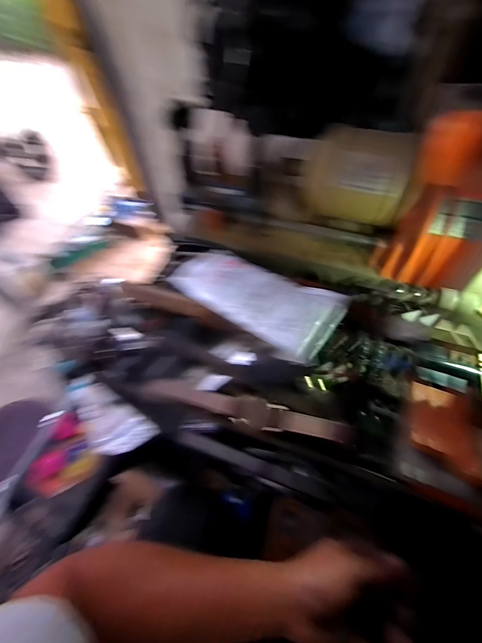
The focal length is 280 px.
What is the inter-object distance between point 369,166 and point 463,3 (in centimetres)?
16.6

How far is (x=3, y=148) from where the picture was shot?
1.915m

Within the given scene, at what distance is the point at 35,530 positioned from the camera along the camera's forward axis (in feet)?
2.364

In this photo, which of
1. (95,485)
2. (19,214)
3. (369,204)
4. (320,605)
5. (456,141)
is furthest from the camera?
(19,214)

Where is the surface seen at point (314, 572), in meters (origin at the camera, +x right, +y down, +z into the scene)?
(0.070, 0.240, 0.271)

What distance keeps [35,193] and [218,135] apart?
240.2 cm

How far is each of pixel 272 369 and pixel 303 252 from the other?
0.188 metres

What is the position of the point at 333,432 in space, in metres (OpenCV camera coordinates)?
(0.091, 0.108, 0.277)

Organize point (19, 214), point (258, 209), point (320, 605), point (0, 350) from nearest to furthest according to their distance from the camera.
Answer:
1. point (320, 605)
2. point (258, 209)
3. point (0, 350)
4. point (19, 214)

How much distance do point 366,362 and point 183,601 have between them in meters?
0.297

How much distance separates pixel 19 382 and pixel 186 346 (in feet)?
4.192

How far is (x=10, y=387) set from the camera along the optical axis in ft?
4.050

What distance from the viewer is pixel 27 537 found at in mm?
708

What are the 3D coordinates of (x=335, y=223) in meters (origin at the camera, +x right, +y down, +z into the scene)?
(0.132, -0.137, 0.400)

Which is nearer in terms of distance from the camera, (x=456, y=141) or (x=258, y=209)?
(x=456, y=141)

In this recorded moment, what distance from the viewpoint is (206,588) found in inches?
10.78

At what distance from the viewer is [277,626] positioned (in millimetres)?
260

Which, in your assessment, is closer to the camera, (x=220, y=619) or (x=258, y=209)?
(x=220, y=619)

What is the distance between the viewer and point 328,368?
0.337 metres

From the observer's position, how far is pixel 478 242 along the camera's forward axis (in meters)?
0.292

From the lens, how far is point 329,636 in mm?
260

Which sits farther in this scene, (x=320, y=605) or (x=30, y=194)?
(x=30, y=194)

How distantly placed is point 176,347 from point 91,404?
379mm
